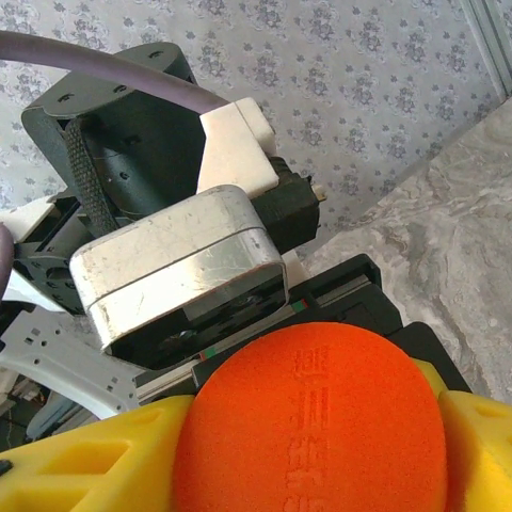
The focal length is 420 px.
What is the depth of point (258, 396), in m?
0.077
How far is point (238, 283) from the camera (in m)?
0.088
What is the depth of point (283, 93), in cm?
70.4
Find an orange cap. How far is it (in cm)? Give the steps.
Location: (319, 420)
Opposite edges: (187, 417), (439, 417)
Span in pixels = 439 − 187 = 252 px
Real span ≈ 4.6 cm
Depth = focal length × real span / span in pixels = 420 × 4.6 / 252 = 7.7 cm
